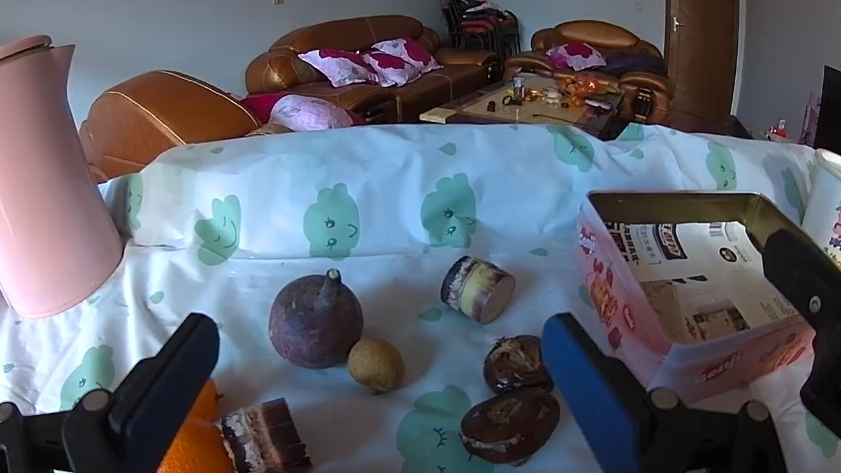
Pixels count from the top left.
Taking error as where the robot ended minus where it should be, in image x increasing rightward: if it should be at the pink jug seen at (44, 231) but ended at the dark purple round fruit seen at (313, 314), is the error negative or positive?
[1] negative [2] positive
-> 2
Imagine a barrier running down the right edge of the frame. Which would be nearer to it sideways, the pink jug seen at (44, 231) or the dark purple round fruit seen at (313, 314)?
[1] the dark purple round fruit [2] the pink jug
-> 1
